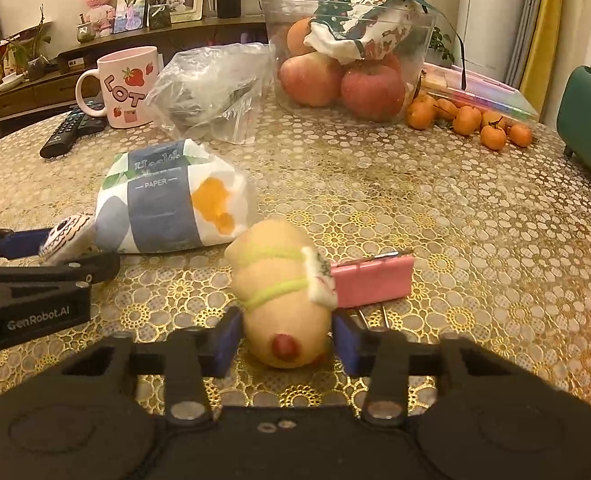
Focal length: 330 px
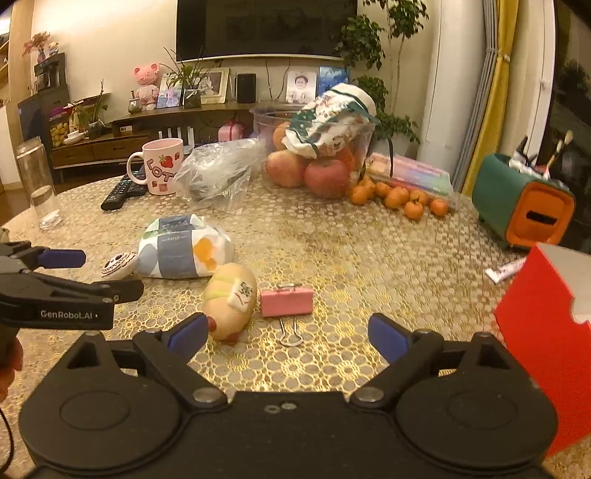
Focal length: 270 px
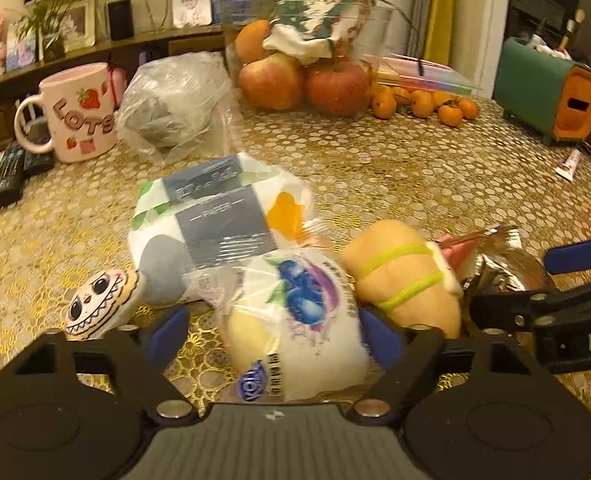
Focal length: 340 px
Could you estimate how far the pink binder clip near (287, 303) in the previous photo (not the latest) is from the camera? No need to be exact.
About 26 centimetres from the camera.
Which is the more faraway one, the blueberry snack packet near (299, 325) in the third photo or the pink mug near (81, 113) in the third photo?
The pink mug is further away.
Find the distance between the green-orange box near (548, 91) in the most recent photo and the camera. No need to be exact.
Depth: 36 centimetres.
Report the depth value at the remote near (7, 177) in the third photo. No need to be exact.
Roughly 26 centimetres from the viewpoint.
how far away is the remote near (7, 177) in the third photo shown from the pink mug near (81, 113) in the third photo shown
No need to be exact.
I get 11 centimetres.
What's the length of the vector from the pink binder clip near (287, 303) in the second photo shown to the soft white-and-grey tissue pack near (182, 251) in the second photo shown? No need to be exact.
Approximately 13 centimetres.
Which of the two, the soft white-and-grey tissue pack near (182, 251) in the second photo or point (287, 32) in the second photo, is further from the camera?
Point (287, 32) in the second photo is deeper.
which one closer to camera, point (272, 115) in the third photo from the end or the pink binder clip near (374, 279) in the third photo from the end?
The pink binder clip near (374, 279) in the third photo from the end, I think.
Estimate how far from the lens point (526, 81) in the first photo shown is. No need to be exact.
Depth: 107 centimetres.
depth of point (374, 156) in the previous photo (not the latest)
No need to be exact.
55 centimetres or so.
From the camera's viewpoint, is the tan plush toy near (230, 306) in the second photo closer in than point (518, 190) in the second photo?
Yes
